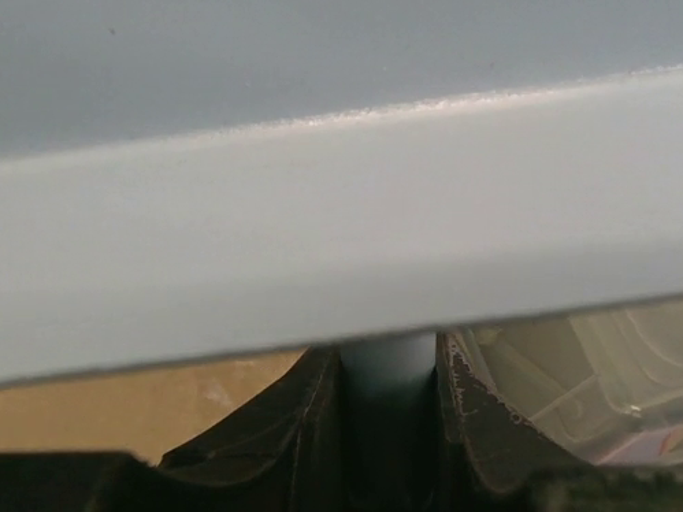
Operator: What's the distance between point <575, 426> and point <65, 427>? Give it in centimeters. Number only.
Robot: 33.8
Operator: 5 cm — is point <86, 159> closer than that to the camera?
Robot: No.
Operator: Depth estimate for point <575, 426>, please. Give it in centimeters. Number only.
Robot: 35.0
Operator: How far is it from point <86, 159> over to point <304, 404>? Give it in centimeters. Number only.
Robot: 4.8
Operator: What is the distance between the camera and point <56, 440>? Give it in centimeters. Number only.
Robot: 42.3
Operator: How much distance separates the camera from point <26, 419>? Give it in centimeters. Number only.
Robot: 42.4
